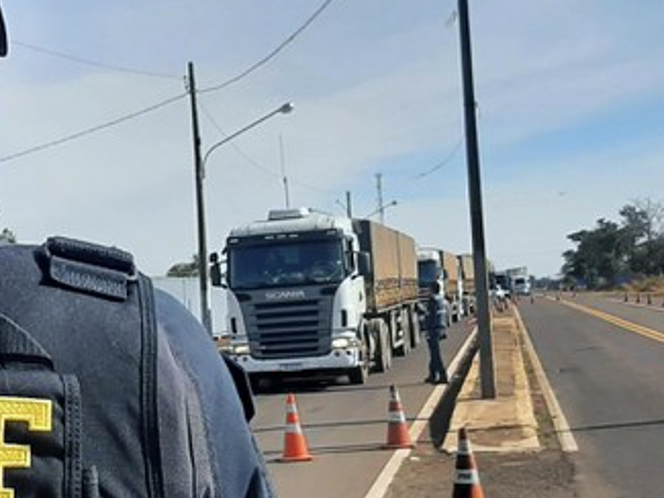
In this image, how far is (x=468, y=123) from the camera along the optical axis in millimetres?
16289

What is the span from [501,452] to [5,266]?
11.1 metres

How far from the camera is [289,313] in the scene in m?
19.5

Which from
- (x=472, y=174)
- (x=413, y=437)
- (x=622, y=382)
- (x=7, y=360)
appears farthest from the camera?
(x=622, y=382)

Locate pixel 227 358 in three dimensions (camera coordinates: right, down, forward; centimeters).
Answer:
(-14, 15, 144)

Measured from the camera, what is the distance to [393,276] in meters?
28.6

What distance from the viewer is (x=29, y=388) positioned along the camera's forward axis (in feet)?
3.75

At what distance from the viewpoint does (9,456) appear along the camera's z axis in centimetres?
112

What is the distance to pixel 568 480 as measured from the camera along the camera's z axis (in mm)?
10281

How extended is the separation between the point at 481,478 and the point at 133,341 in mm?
9571

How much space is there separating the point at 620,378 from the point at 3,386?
65.1 feet

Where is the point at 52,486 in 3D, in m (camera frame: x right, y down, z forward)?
(-0.30, 0.25, 1.13)

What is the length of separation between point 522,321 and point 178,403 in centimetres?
5004

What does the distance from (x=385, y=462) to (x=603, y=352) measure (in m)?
16.7

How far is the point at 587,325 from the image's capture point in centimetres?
4173

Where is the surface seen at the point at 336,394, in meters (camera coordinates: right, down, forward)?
(0.05, 2.59, 19.28)

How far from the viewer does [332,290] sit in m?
19.6

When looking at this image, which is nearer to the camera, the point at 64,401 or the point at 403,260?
the point at 64,401

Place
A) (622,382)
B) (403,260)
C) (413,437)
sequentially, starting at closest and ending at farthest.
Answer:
(413,437) < (622,382) < (403,260)

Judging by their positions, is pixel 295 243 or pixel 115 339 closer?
pixel 115 339

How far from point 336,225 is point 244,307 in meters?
2.38

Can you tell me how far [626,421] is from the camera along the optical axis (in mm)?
14226
